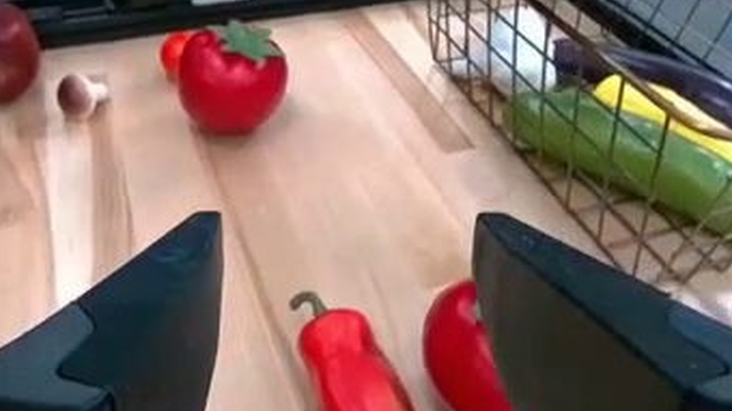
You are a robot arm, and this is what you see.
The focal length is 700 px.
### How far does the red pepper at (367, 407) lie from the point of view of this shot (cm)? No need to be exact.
Looks like 28 cm.

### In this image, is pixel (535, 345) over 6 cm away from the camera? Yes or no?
Yes.

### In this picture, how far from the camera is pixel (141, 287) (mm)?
78 mm, roughly.

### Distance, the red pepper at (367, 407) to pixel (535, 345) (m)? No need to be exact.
Looks like 0.19 m.

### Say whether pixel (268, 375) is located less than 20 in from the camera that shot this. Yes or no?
Yes.

